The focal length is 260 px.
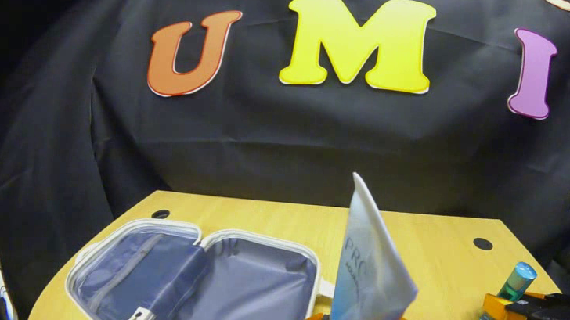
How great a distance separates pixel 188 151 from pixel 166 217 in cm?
20.8

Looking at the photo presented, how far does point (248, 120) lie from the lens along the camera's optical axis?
0.607 m

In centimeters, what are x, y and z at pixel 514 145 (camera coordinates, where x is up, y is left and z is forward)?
(8.2, -56.3, 43.1)

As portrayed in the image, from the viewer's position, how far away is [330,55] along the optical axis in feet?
1.677

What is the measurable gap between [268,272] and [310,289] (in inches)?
3.33

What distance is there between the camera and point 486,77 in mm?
416

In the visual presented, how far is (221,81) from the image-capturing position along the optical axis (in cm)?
60.0

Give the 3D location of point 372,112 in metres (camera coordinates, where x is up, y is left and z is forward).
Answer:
(0.126, -0.185, 0.521)

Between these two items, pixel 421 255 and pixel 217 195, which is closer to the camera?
pixel 421 255

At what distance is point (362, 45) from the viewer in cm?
48.6

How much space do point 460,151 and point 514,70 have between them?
1.005 feet

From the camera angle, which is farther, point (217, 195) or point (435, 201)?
point (217, 195)

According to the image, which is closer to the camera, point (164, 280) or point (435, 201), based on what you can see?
point (164, 280)

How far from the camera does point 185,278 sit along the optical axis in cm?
30.9

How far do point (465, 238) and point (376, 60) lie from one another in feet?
1.710

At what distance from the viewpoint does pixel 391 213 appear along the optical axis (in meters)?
0.569

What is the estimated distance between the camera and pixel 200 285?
0.328m
